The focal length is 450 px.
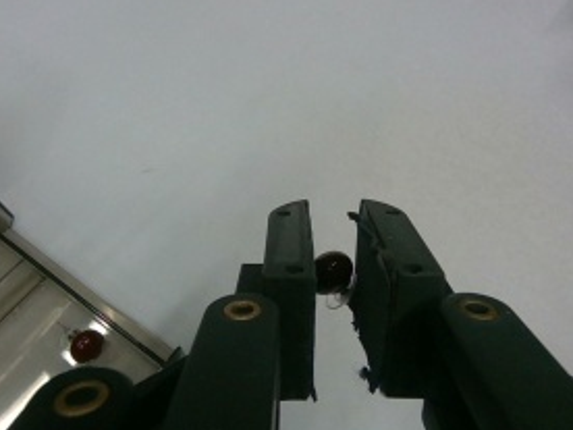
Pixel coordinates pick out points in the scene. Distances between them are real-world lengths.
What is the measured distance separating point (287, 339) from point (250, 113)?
0.157m

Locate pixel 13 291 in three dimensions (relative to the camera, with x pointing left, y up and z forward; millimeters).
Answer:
(101, -29, 167)

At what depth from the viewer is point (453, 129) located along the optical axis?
219 mm

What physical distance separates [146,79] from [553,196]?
0.655 feet

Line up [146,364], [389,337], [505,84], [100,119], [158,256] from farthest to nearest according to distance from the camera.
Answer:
1. [505,84]
2. [100,119]
3. [158,256]
4. [146,364]
5. [389,337]

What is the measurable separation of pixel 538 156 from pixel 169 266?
6.97 inches

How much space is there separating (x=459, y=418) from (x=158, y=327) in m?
0.125

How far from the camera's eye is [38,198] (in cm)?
18.7

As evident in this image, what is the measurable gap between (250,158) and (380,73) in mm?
86

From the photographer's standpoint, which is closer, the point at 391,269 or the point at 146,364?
the point at 391,269

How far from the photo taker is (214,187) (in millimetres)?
195

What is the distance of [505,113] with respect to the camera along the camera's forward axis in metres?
0.226

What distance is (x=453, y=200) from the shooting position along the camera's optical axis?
19.9cm

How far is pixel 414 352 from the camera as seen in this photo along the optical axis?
0.245 feet

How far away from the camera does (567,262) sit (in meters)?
0.187

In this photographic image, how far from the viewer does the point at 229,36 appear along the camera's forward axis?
24.1 cm

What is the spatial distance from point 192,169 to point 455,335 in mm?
155

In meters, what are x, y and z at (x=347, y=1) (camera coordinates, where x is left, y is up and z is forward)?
(-0.035, 0.123, 0.261)

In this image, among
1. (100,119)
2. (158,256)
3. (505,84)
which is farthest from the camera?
(505,84)

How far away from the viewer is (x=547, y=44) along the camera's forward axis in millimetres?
253

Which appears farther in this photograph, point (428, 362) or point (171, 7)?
point (171, 7)

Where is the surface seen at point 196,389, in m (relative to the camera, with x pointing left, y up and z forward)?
(0.011, -0.021, 0.054)
